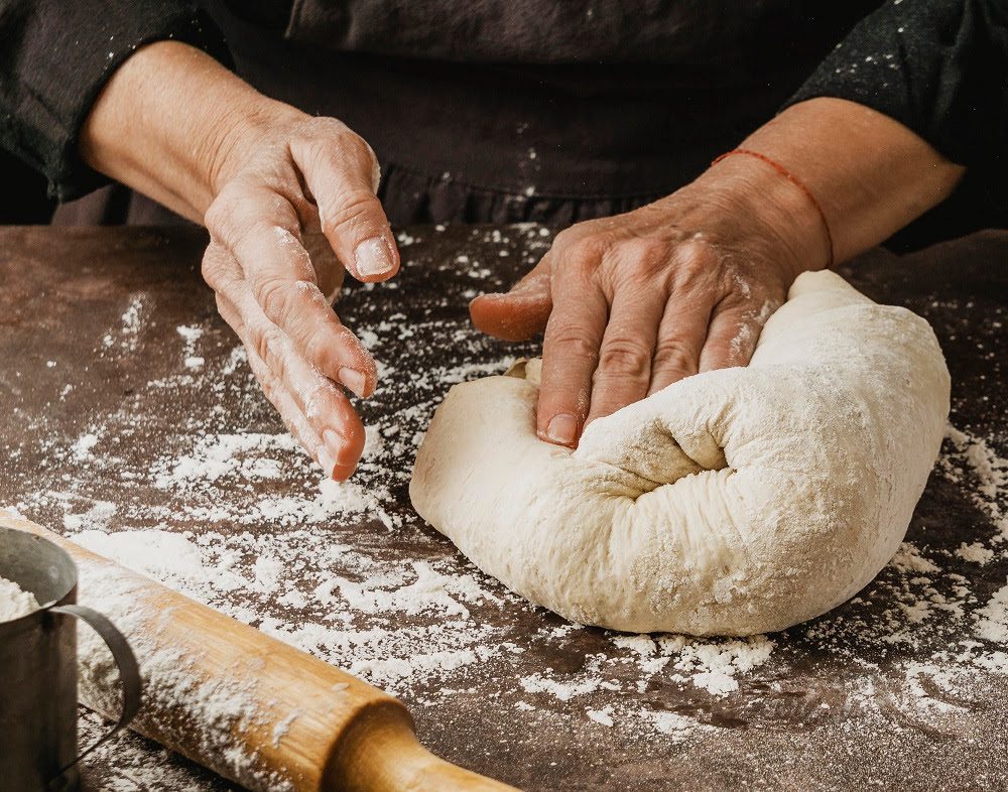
(1) Tell me how far into the scene the red string bracelet at column 792, row 181 sits, measured from the camera. Answer in cm. Round it.
Solution: 98 centimetres
(2) Is the bread dough at column 704, row 478 more remote from the camera than the wooden rolling pin at column 250, row 696? Write 1 for yes and 0 for no.
Solution: 1
(3) Please compare pixel column 877, row 351 and pixel column 767, row 47 and say which is nearer to the camera.
Solution: Pixel column 877, row 351
(4) Who is nearer to the camera, pixel column 271, row 55 or pixel column 827, row 552?
Solution: Pixel column 827, row 552
(5) Straight-line distance, the bread dough at column 704, row 478 to the red string bracelet at column 792, row 181 in cm? Round it.
Solution: 26 centimetres
